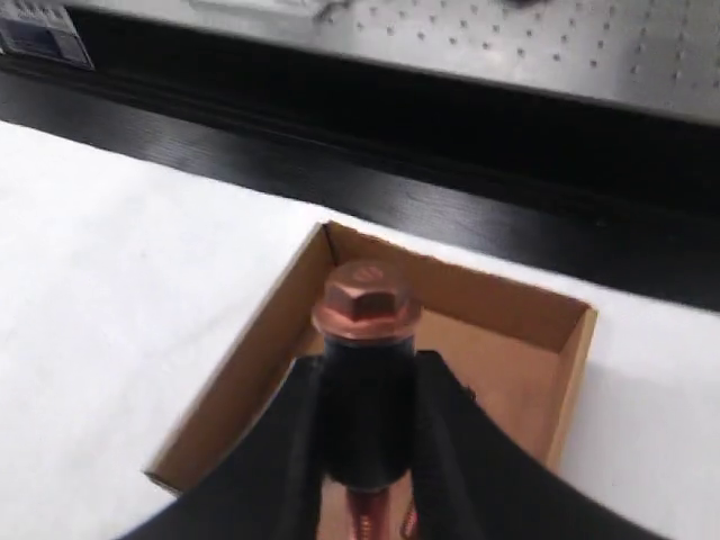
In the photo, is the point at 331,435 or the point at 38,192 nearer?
the point at 331,435

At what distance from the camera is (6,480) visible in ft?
0.853

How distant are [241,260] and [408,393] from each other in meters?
0.240

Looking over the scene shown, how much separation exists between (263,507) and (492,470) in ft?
0.105

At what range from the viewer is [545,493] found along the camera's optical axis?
0.073 m

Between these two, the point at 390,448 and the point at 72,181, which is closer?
the point at 390,448

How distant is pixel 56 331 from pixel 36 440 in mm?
61

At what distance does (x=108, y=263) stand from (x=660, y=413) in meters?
0.311

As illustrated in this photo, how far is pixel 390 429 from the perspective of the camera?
0.107 m

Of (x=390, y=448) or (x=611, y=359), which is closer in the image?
(x=390, y=448)

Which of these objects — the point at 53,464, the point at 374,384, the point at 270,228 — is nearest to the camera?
the point at 374,384

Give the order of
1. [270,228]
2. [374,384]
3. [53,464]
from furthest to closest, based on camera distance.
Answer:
[270,228]
[53,464]
[374,384]

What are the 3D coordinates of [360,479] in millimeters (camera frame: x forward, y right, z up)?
(109, -1, -46)

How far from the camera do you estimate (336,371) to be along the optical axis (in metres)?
0.104

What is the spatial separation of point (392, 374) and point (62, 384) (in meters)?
0.253

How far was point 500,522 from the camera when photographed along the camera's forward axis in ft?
0.219

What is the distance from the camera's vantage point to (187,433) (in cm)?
24.7

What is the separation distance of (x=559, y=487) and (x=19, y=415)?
29.1 cm

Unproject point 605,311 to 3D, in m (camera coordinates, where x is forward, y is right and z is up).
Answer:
(0.300, 0.130, -0.035)

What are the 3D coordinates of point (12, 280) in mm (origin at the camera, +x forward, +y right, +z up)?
(328, -206, -20)

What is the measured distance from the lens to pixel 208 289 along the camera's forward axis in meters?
0.321

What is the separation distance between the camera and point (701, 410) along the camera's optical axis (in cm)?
26.8

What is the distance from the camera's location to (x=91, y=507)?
255mm
